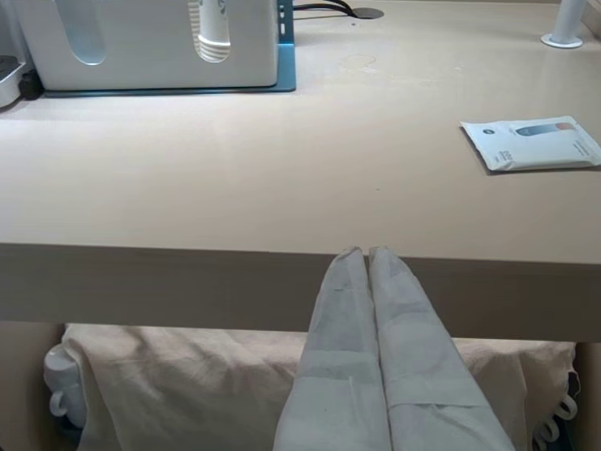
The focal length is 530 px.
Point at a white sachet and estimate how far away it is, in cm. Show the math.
Location: (546, 143)
Endpoints: (475, 146), (594, 141)
Apparent span = sqrt((594 - 475)^2 + (146 - 141)^2) = 119 px
Physical span: about 12.0 cm
Depth = focal length * physical span / apparent span = 530 * 12.0 / 119 = 53.4 cm
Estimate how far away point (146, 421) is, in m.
0.78
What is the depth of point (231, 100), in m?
0.61
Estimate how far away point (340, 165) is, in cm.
51.1
